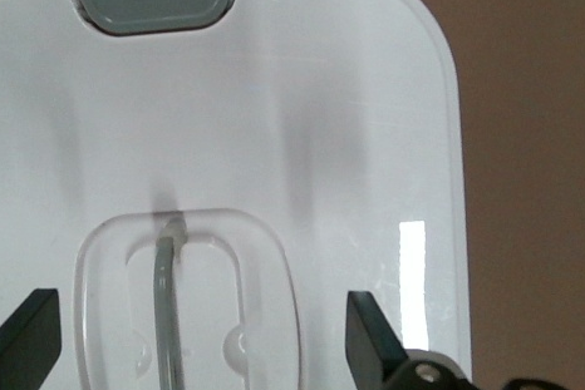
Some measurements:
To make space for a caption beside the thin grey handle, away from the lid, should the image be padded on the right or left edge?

Left.

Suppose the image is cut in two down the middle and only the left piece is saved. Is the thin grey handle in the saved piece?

Yes.

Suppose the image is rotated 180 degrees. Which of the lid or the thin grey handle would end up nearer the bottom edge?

The lid.

